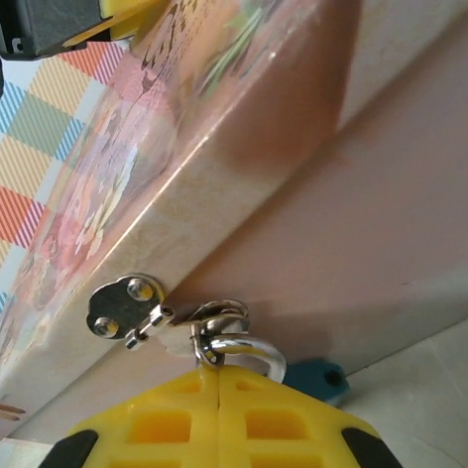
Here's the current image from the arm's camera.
Which side of the hasp seen at 126,303, right or left in the image, would need padding to protect it from a sideways knock against the padlock seen at 313,378?
Right.
If this photo were rotated 180 degrees, which side of the padlock seen at 313,378 would the hasp seen at 126,303 be on: left or right?
Right.
If fog creeps into the image from the top edge, which of the hasp seen at 126,303 or the padlock seen at 313,378 is swallowed first?
The hasp.
Scanning the photo from top to bottom, which of the padlock seen at 313,378 or the hasp seen at 126,303 would you reach first?
The hasp.
